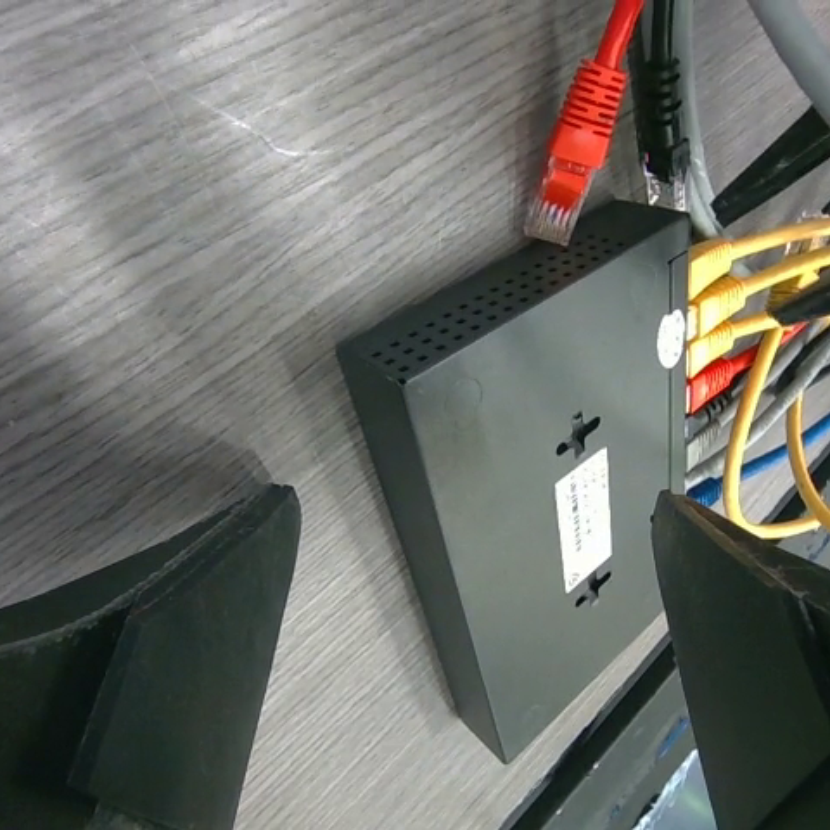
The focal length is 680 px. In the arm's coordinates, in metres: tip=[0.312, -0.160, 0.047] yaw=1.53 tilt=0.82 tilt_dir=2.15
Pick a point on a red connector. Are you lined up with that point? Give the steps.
Red connector: pixel (585, 125)
Where the gripper would land if it went straight down: (444, 483)
Offset right in the image ≈ 0.048 m
Offset up in the image ≈ 0.075 m
Image right, in the arm's axes = (cos(yaw), sin(yaw)) = (cos(1.53), sin(1.53)) = (0.041, 0.999)
Image up, in the arm's axes = (-sin(yaw), cos(yaw)) = (-0.999, 0.041)
Move = offset right × image right + offset up × image up = 0.048 × (0.041, 0.999) + 0.075 × (-0.999, 0.041) = (-0.073, 0.051) m
Target = tip + move = (0.312, -0.160) + (-0.073, 0.051) = (0.239, -0.109) m
Length of the move = √((-0.073)² + 0.051²) = 0.089 m
Lined up (within 0.02 m)? 0.089 ≥ 0.02, so no
